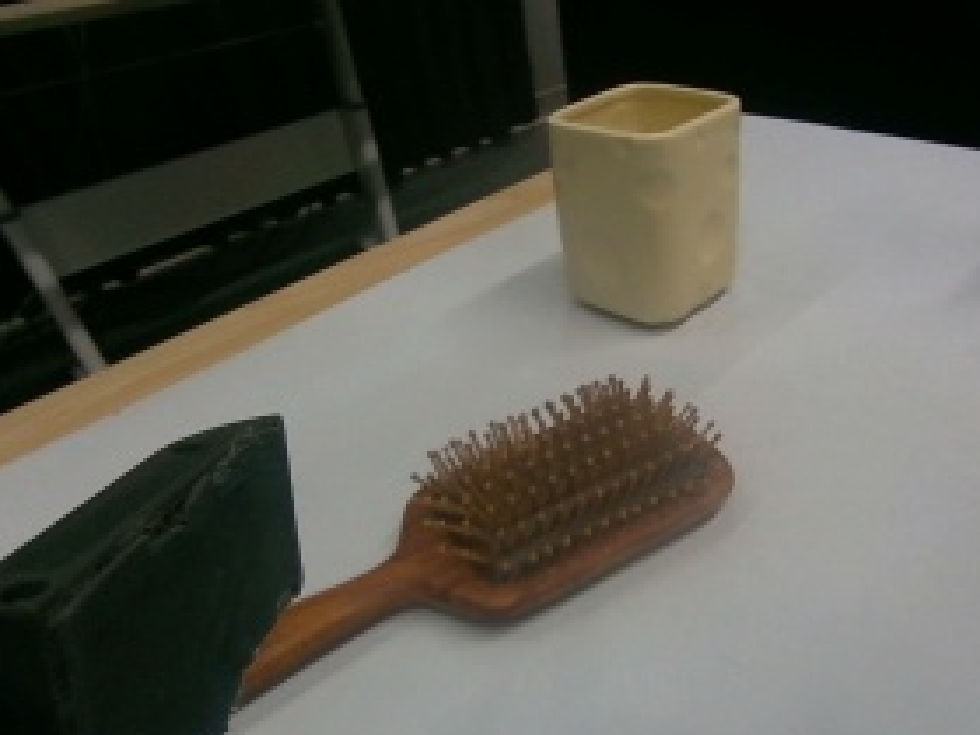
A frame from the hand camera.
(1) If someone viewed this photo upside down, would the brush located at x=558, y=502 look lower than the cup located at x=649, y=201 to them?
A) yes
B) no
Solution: B)
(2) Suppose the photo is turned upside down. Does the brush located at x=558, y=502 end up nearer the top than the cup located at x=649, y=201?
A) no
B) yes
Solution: B)
